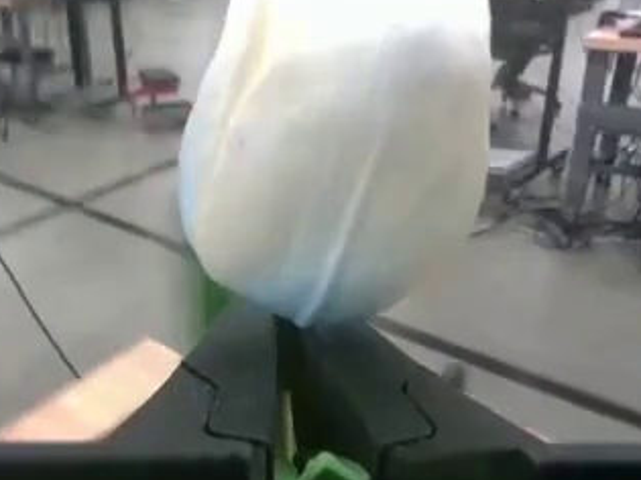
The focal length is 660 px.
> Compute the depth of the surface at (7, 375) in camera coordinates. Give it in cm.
It's 205.0 centimeters away.
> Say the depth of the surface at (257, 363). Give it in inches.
The camera is 3.0 inches from the surface at (257, 363).
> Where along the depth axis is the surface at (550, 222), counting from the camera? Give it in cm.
The camera is 307.4 centimeters from the surface at (550, 222).
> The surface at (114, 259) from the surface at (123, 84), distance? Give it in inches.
Roughly 89.3 inches in a straight line.
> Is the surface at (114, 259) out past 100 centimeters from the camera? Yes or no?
yes
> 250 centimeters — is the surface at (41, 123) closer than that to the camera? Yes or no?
no
